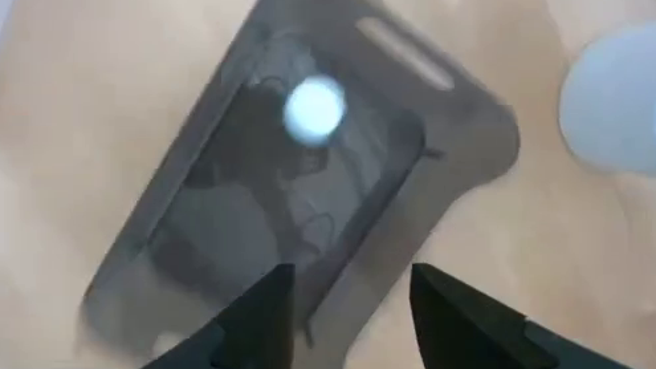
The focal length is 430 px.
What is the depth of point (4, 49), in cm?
23.9
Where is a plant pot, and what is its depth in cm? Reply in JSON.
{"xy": [643, 90], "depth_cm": 24.9}
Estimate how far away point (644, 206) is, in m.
0.338
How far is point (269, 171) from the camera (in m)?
0.280
